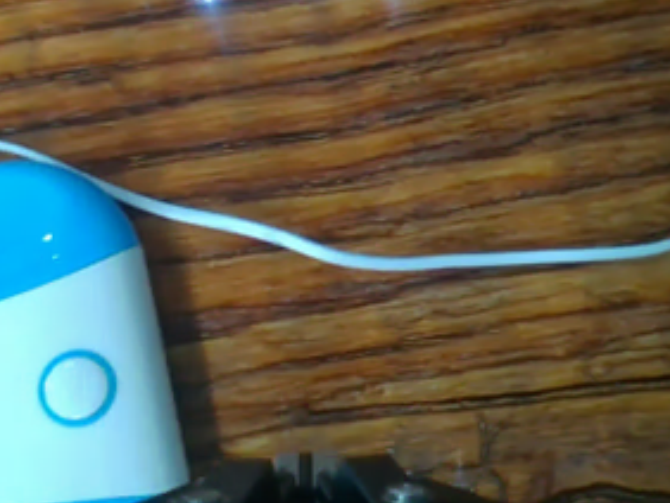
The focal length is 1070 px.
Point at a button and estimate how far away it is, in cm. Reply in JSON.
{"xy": [77, 385], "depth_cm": 37.0}
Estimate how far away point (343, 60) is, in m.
0.41
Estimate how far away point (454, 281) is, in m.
0.40
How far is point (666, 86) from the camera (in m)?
0.40
